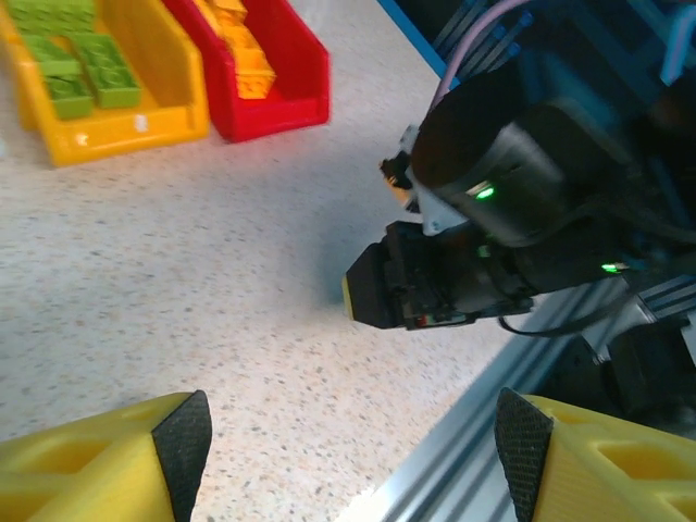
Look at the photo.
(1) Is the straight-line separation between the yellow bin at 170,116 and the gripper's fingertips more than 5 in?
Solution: yes
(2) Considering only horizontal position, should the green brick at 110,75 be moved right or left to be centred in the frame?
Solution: right
